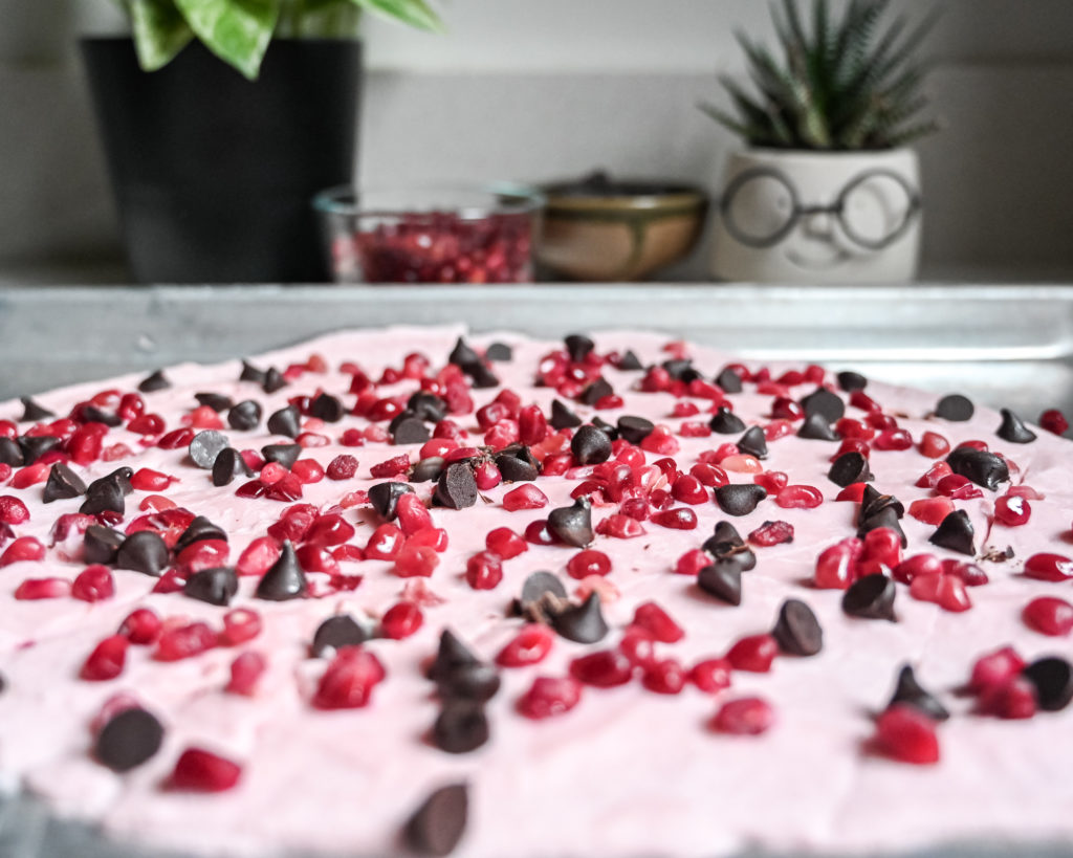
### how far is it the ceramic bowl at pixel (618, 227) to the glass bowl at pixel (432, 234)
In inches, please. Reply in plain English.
The glass bowl at pixel (432, 234) lies at a distance from the ceramic bowl at pixel (618, 227) of about 4 inches.

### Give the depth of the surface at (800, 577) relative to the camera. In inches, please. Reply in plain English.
In this image, the depth of the surface at (800, 577) is roughly 19 inches.

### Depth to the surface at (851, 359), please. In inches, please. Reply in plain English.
By my estimate, the surface at (851, 359) is 27 inches from the camera.

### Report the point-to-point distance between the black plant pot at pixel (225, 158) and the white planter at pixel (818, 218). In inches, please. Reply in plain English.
The distance of the black plant pot at pixel (225, 158) from the white planter at pixel (818, 218) is about 11 inches.

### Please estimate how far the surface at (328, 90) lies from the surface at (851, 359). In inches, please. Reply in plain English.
Going straight from the surface at (328, 90) to the surface at (851, 359) covers 10 inches.

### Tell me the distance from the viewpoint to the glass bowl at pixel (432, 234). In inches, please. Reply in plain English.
The glass bowl at pixel (432, 234) sits 27 inches from the camera.

